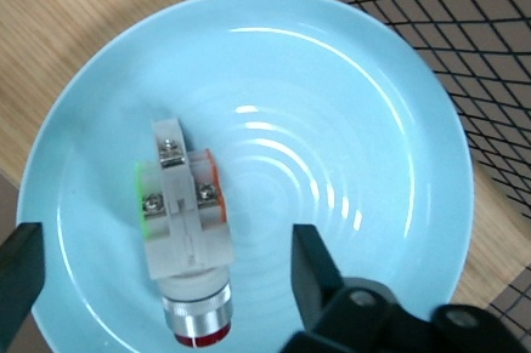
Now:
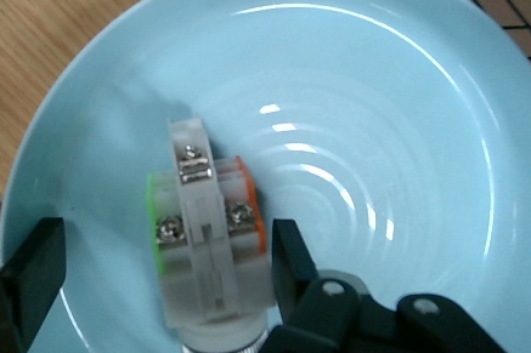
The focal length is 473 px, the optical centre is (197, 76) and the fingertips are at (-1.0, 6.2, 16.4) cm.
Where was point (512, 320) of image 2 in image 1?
[426, 279]
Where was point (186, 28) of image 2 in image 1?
[167, 47]
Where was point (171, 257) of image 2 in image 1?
[153, 225]
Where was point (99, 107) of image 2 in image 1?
[96, 109]
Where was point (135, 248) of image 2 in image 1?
[125, 218]
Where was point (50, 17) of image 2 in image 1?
[56, 37]
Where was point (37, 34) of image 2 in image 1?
[46, 51]
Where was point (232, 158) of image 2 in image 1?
[202, 150]
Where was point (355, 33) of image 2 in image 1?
[302, 51]
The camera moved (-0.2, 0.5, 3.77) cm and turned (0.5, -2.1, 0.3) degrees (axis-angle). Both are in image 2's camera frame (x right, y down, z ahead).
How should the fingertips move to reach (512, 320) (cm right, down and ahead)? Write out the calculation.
Same point in image 1: (426, 279)
Lens distortion: small
With the camera's turn undone = (426, 279) rotated by (-0.5, 2.1, -0.3) degrees = (450, 287)
Parallax in x = 450 - 512 = -62 px
Pixels from centre = 450 - 197 = 253 px
Depth = (focal length * move right - pixels from centre * move ahead) / parallax = (473 * (-0.2) - 253 * 3.77) / (-62) = (-94.6 - 953.81) / (-62) = -1048.41 / (-62) = 16.9 cm
Right of the camera ≈ 11.4 cm
Down from the camera ≈ 8.8 cm
From the fingertips = (right, down, depth) - fingertips = (11.4, 8.8, 16.9) - (-1.0, 6.2, 16.4) = (12.4, 2.6, 0.5) cm
Is that point where the fingertips would close? no
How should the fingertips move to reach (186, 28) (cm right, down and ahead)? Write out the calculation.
Same point in image 1: (167, 47)
Lens distortion: small
With the camera's turn undone = (167, 47) rotated by (-0.5, 2.1, -0.3) degrees = (184, 51)
Parallax in y = 51 - 28 = 23 px
Pixels from centre = 51 - 76 = -25 px
Depth = (focal length * move down - pixels from centre * move ahead) / parallax = (473 * 0.5 - (-25) * 3.77) / 23 = (236.5 - (-94.25)) / 23 = 330.75 / 23 = 14.4 cm
Right of the camera = (x - centre x) * depth / focal length = (186 - 197) * 14.4 / 473 = -0.3 cm
Down from the camera = (y - centre y) * depth / focal length = (28 - 76) * 14.4 / 473 = -1.5 cm
From the fingertips = (right, down, depth) - fingertips = (-0.3, -1.5, 14.4) - (-1.0, 6.2, 16.4) = (0.7, -7.7, -2.0) cm
Is that point where the fingertips would close? no
